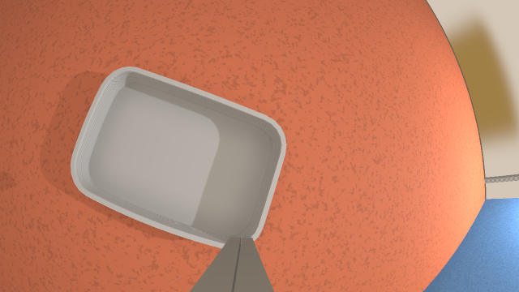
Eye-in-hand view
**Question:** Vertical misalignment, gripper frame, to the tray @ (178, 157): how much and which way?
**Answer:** Up: 0.3 inches.

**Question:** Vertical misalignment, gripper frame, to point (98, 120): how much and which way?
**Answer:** Up: 2.6 inches.

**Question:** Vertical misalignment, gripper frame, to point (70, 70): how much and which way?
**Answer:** Up: 5.7 inches.

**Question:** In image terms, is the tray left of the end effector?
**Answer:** Yes.

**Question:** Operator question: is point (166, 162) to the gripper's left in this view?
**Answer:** Yes.

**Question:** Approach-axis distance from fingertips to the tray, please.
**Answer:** 5.4 inches.

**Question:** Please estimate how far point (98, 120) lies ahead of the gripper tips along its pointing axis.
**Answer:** 4.4 inches.

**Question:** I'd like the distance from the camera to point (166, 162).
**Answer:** 9.7 inches.

